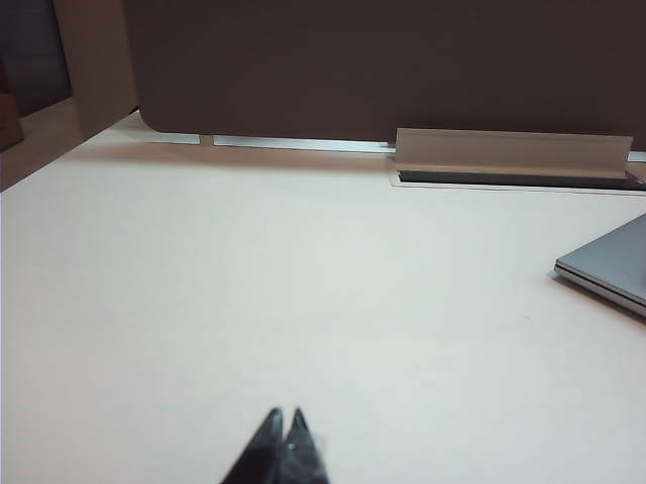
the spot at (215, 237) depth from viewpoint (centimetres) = 49.7
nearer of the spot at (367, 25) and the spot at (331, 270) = spot at (331, 270)
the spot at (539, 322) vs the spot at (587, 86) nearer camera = spot at (539, 322)
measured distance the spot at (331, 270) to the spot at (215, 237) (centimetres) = 14.0
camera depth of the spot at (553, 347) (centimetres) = 35.6
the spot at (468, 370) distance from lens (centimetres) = 33.2
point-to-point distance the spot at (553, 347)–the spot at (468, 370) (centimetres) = 7.7
